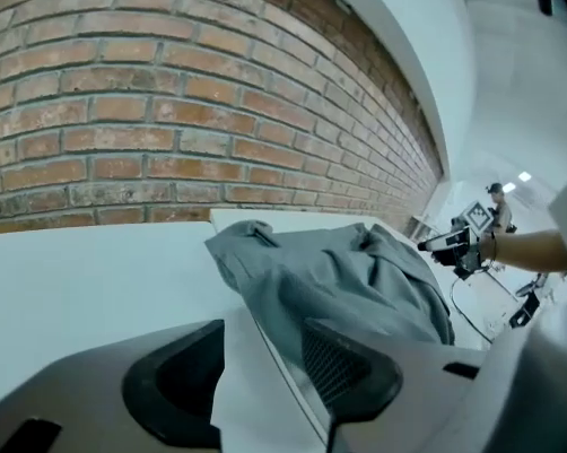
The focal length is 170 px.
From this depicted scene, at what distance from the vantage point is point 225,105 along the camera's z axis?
321mm

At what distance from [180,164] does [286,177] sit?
11.97 inches

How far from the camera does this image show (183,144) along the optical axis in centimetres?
31.2

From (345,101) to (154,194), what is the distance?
62.5cm

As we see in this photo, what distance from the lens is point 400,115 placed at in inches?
27.72

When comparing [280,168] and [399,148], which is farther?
[399,148]

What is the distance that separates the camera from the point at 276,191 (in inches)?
20.67

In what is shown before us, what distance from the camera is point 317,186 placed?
24.49 inches

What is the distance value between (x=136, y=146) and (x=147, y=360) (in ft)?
1.288

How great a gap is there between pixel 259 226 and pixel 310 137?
14.38 inches

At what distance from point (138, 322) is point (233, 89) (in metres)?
0.447

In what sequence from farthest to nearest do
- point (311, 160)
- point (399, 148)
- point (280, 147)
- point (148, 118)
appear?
1. point (399, 148)
2. point (311, 160)
3. point (280, 147)
4. point (148, 118)

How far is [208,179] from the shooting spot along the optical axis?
384mm

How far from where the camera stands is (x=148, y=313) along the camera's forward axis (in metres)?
0.137

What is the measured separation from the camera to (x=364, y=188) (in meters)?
0.817

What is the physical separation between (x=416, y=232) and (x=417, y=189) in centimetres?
64.9

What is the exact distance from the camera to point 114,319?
112 millimetres

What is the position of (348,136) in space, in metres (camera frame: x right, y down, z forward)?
(0.240, -0.330, 0.578)

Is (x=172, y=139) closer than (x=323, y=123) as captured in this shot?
Yes

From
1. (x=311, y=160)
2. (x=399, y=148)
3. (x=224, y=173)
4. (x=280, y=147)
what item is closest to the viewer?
(x=224, y=173)

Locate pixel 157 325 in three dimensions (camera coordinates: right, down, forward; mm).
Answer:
(-128, 102, 129)

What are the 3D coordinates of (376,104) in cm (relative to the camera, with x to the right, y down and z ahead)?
(38.1, -49.1, 57.7)
